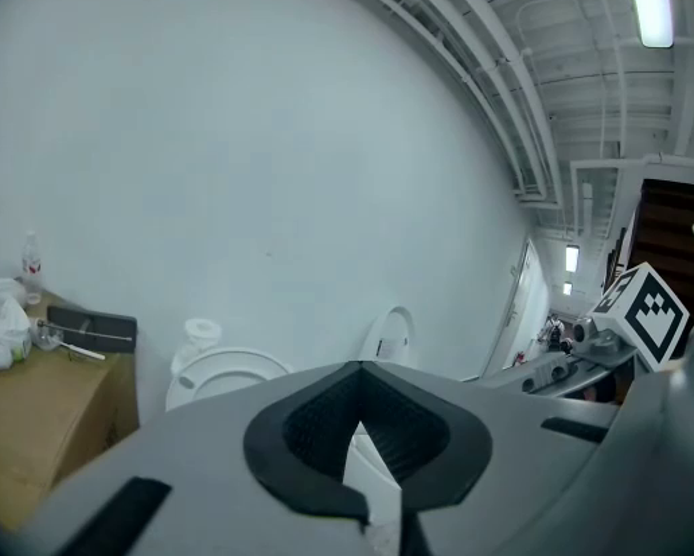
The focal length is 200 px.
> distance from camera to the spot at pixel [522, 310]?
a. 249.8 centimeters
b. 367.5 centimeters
a. 249.8 centimeters
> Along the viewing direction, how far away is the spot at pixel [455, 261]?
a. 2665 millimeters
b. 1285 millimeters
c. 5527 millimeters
b. 1285 millimeters
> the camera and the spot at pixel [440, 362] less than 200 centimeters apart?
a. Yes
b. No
a. Yes
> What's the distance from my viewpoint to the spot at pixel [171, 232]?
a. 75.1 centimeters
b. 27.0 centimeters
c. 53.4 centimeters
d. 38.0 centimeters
c. 53.4 centimeters
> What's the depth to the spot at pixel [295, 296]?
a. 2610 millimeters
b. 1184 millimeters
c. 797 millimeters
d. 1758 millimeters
c. 797 millimeters
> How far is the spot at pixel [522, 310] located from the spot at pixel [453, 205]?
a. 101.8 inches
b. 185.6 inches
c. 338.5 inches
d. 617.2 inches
a. 101.8 inches
